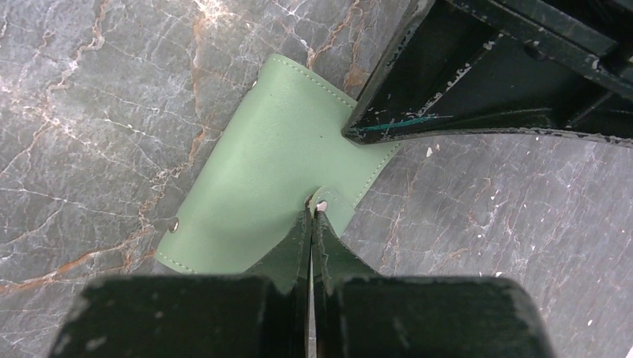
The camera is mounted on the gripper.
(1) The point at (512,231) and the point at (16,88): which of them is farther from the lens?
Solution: the point at (512,231)
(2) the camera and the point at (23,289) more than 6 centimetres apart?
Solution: yes
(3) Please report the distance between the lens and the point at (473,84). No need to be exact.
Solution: 11 centimetres
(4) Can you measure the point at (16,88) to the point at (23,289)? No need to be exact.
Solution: 8 centimetres
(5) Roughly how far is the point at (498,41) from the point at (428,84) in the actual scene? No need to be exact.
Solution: 3 centimetres
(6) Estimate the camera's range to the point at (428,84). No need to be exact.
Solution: 12 centimetres
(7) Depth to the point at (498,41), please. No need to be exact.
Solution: 9 centimetres
